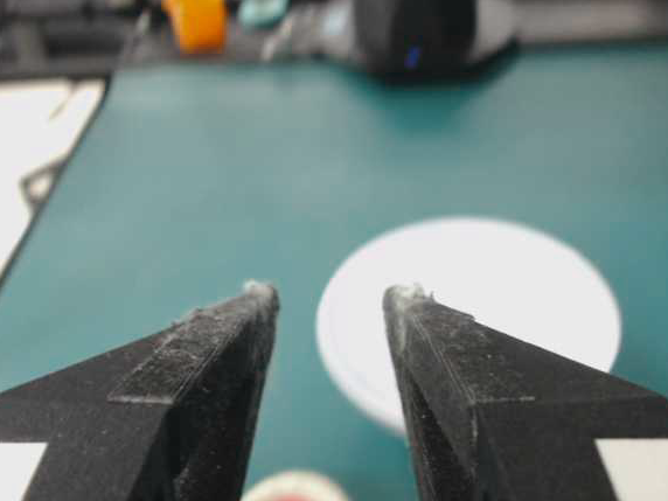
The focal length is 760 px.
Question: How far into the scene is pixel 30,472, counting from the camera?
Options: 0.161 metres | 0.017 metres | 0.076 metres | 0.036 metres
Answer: 0.076 metres

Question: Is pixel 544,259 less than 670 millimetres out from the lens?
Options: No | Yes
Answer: Yes

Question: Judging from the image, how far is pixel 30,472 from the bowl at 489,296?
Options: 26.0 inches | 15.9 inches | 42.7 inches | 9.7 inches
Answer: 15.9 inches

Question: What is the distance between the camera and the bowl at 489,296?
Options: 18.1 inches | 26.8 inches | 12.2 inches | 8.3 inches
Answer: 18.1 inches

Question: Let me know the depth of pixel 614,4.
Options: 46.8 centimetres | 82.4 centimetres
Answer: 82.4 centimetres

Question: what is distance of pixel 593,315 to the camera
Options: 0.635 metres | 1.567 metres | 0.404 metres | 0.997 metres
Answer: 0.404 metres

